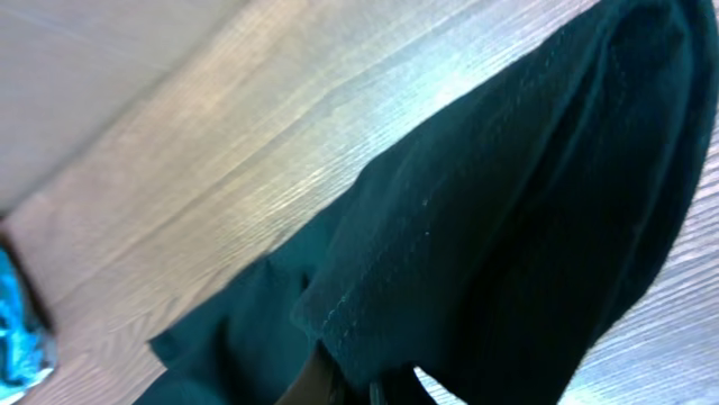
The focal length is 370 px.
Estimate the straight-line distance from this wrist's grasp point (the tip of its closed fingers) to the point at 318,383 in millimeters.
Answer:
36

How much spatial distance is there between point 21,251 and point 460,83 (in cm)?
68.5

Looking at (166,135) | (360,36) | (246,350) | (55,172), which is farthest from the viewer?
(55,172)

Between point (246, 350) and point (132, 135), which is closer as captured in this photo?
point (246, 350)

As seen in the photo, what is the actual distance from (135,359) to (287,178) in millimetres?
331

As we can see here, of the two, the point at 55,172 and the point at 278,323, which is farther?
the point at 55,172

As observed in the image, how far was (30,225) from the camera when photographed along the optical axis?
1.832 feet

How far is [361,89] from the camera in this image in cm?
37.5

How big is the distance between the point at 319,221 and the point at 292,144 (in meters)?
0.09

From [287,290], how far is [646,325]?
323mm

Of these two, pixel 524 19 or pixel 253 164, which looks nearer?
pixel 524 19

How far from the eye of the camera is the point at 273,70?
1.349 feet

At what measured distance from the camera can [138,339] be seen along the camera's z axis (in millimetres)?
479

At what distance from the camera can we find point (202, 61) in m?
0.45

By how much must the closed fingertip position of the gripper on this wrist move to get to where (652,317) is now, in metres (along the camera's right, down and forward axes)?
(0.236, 0.058, 0.193)

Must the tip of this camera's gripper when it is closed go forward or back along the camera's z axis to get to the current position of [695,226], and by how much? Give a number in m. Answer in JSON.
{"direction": "forward", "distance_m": 0.184}

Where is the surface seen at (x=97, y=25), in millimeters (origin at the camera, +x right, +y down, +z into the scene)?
(-260, -177, 363)

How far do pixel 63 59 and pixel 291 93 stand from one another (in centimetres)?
24.0

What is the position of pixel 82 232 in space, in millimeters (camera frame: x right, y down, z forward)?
(-393, 45, 518)

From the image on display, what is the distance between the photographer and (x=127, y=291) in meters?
0.49

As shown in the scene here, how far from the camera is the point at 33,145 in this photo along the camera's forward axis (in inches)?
18.65

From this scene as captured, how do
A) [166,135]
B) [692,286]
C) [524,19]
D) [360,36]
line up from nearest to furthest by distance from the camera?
[692,286]
[524,19]
[360,36]
[166,135]

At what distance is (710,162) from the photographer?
276mm

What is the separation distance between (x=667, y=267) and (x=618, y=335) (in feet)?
0.22

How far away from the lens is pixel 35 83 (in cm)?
39.0

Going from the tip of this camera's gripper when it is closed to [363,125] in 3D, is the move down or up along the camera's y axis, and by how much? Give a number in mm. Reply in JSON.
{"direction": "up", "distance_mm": 112}

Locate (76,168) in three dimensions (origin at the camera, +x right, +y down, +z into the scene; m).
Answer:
(-0.405, -0.048, 0.523)
